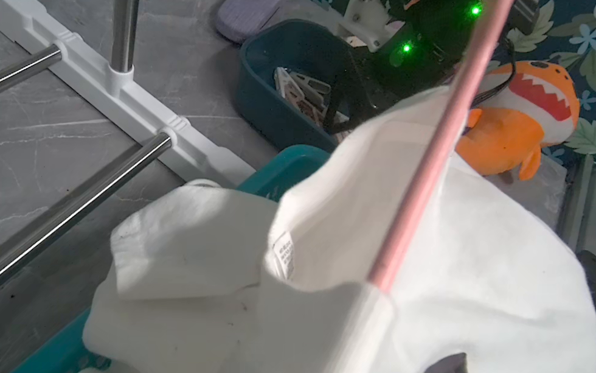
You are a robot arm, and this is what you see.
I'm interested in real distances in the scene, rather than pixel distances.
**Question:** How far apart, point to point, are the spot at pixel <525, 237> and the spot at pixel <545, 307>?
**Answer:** Approximately 3.7 cm.

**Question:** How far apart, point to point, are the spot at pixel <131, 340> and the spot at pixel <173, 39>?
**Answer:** Approximately 45.4 cm.

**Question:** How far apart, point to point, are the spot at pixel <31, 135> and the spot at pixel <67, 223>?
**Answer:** Approximately 13.0 cm.

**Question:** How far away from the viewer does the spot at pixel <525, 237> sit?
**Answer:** Approximately 25.5 cm.

